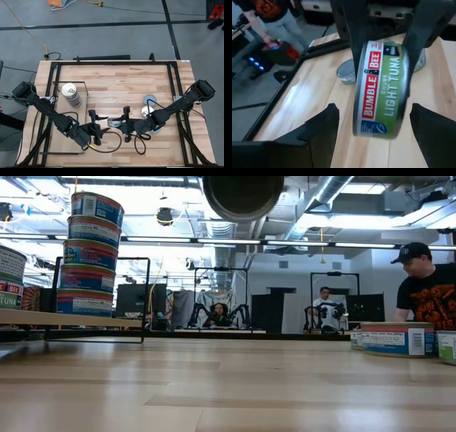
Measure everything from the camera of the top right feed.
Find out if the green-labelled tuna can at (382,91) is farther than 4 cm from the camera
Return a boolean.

True

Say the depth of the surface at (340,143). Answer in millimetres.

345 mm.

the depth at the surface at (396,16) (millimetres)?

141 mm.

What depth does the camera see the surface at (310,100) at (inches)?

20.4 in.

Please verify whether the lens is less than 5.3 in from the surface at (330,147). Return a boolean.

True

